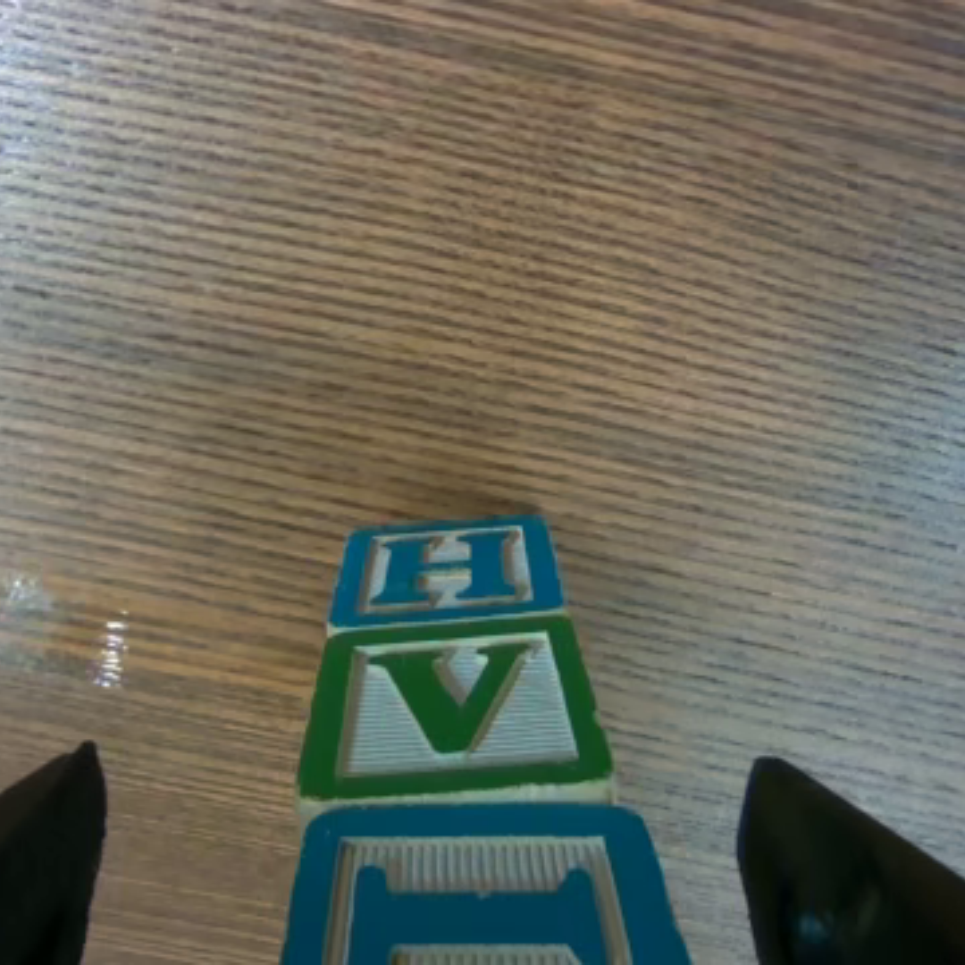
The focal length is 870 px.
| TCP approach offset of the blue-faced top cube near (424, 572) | 3 centimeters |
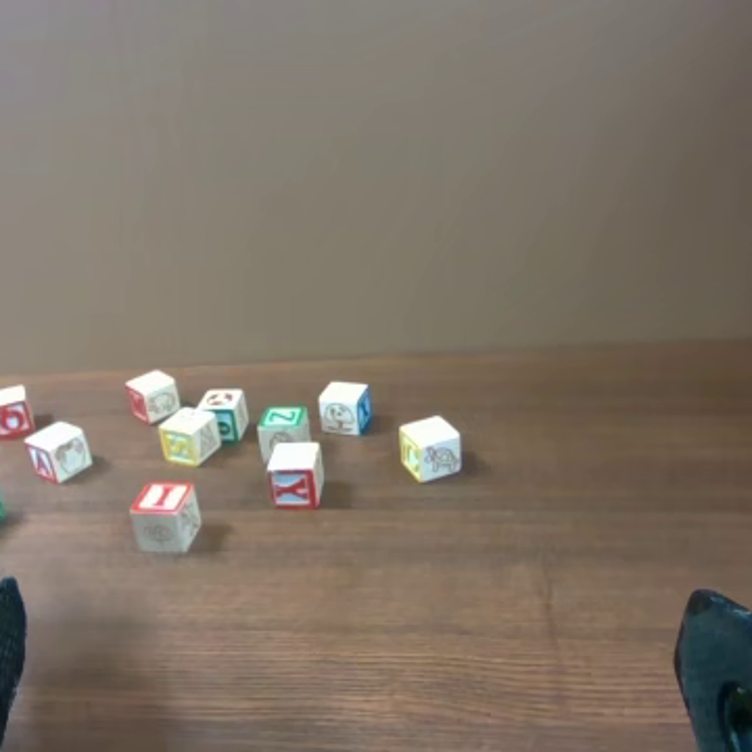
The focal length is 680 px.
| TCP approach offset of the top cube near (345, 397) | 38 centimeters |
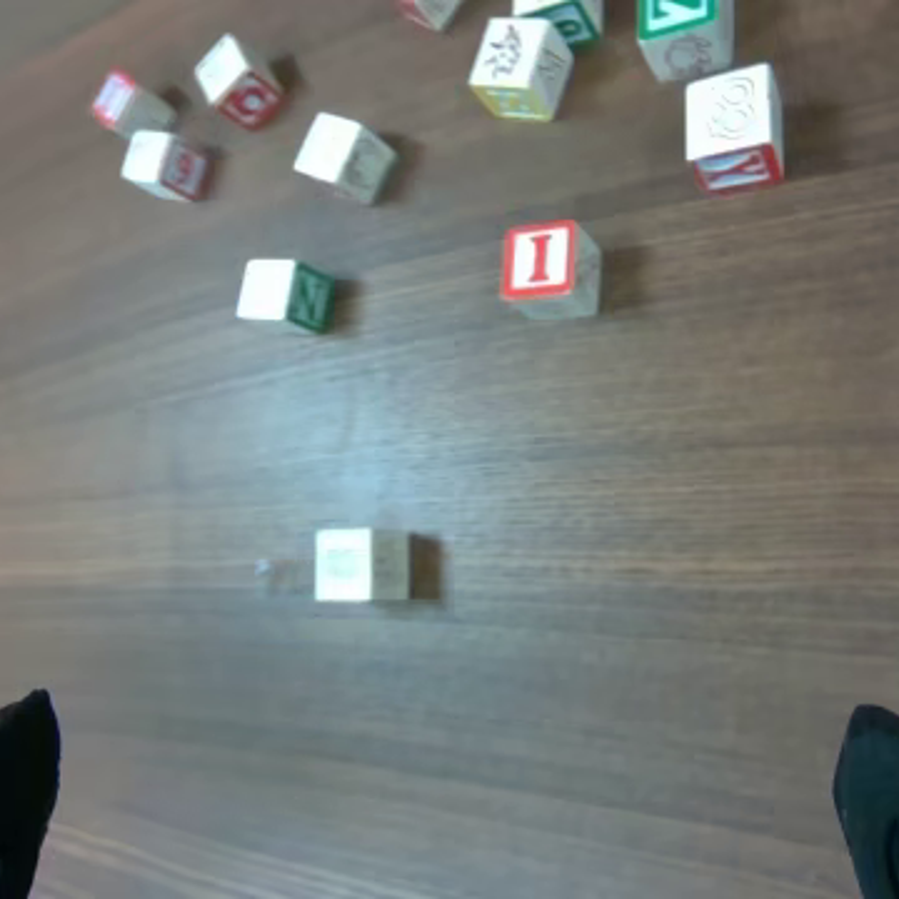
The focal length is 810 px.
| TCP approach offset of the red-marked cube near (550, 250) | 25 centimeters |
